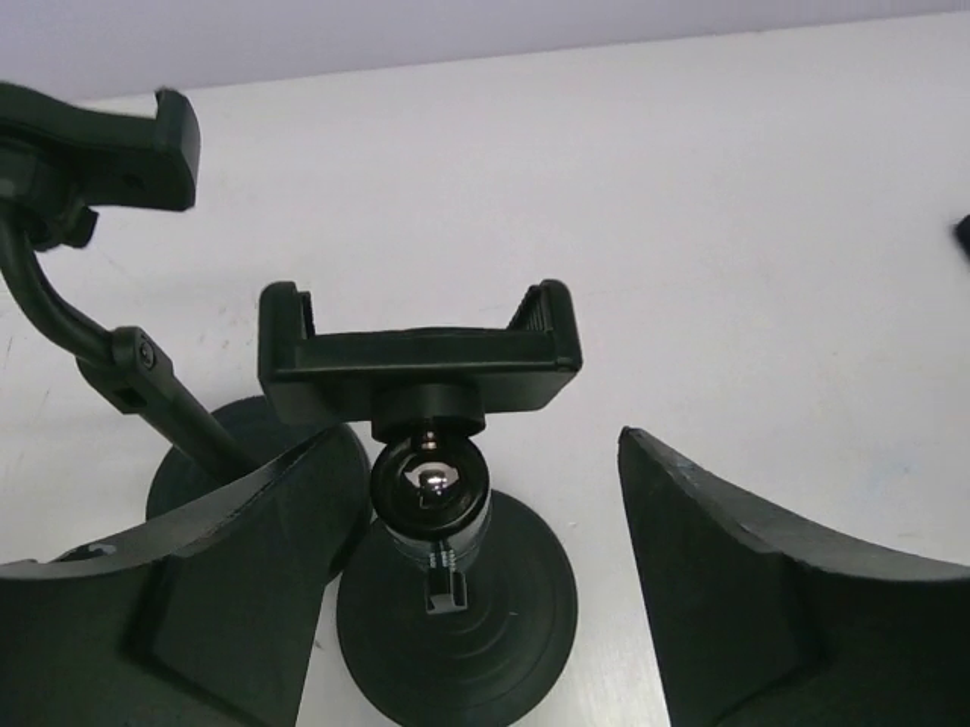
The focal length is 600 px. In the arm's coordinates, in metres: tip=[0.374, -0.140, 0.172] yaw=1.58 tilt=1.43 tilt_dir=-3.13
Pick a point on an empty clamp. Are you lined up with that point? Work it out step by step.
Empty clamp: at (417, 352)
Where the gripper would land if lowered vertically: (481, 441)
Offset right in the picture ≈ -0.014 m
Offset up in the picture ≈ 0.007 m
Picture right, in the arm's axes = (cos(yaw), sin(yaw)) = (cos(1.58), sin(1.58)) = (-0.009, 1.000)
Picture up, in the arm's axes = (-sin(yaw), cos(yaw)) = (-1.000, -0.009)
Move = offset right * picture right + offset up * picture up = -0.014 * (-0.009, 1.000) + 0.007 * (-1.000, -0.009) = (-0.007, -0.014) m
New position = tip + move = (0.374, -0.140) + (-0.007, -0.014) = (0.367, -0.154) m
Distance to move = sqrt((-0.007)^2 + (-0.014)^2) = 0.016 m
Lined up (within 0.02 m)? 0.016 < 0.02, so yes
